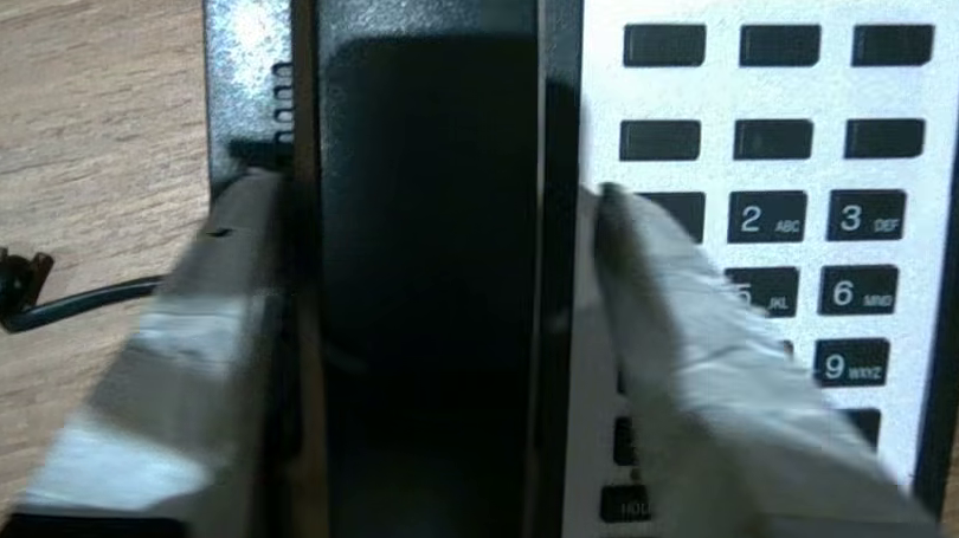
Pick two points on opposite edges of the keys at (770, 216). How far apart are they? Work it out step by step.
Physical span ~ 1.5 cm
Edges: (729, 216), (805, 216)
Span in pixels = 805 - 729 = 76 px
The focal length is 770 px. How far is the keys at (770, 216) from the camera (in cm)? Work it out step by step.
Depth = focal length * physical span / span in pixels = 770 * 1.5 / 76 = 15.2 cm
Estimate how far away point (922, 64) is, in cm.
14.7
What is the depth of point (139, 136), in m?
0.20
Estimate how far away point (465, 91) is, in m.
0.12
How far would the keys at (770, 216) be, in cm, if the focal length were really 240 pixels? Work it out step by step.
Depth = focal length * physical span / span in pixels = 240 * 1.5 / 76 = 4.7 cm
